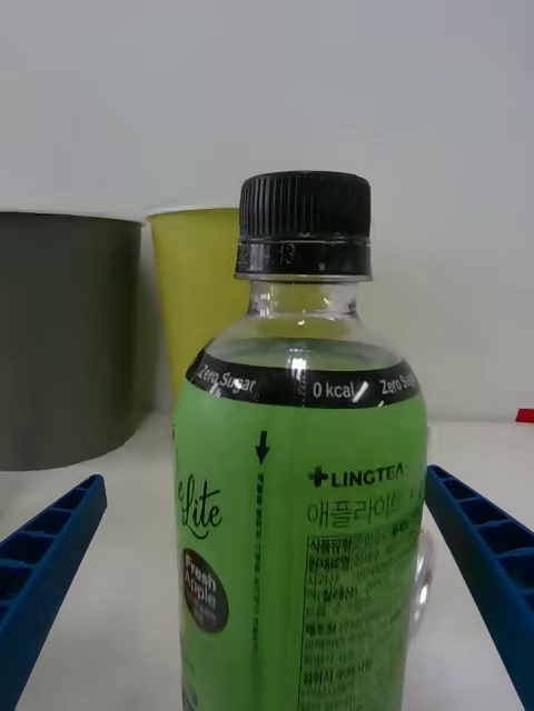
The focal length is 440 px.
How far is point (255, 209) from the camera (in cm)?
9.4
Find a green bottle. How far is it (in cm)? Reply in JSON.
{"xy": [299, 478], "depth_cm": 8.0}
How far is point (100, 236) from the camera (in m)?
0.370
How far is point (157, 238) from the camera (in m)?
0.367
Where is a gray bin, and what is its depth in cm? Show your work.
Location: (67, 304)
Edges: (70, 216), (70, 463)
Size in the image = 463 - 216 = 247 px
Actual size ≈ 22.4 cm
Depth = focal length × actual size / size in the image = 440 × 22.4 / 247 = 39.9 cm
